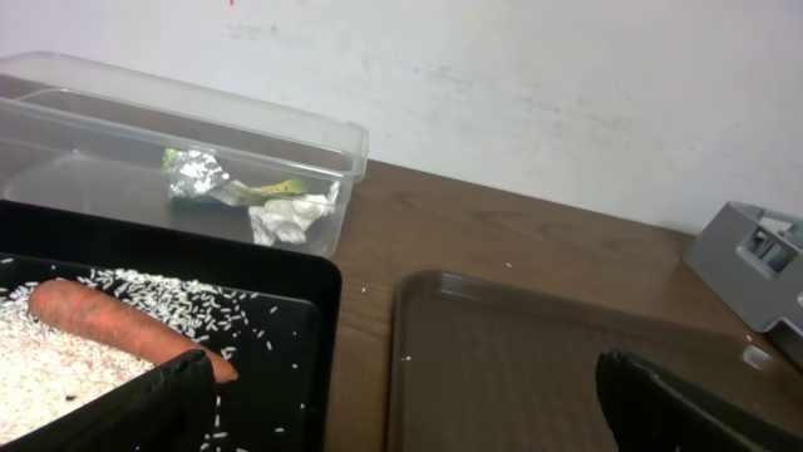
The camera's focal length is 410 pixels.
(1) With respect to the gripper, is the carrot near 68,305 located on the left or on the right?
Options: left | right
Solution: left
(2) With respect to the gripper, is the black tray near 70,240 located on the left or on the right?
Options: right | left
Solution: left
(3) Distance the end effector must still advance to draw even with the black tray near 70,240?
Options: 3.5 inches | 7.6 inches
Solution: 7.6 inches
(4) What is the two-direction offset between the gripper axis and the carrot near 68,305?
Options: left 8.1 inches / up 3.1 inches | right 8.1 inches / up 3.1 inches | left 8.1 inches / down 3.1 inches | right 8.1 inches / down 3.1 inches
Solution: left 8.1 inches / down 3.1 inches
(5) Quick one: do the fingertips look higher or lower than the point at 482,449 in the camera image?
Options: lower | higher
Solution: higher
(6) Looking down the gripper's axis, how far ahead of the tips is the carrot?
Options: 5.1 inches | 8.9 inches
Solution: 5.1 inches
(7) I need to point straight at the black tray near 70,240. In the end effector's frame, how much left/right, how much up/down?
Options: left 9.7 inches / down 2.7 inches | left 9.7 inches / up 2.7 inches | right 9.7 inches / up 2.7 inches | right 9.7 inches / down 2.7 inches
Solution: left 9.7 inches / down 2.7 inches
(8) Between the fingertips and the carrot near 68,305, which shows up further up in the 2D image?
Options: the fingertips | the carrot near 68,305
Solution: the carrot near 68,305
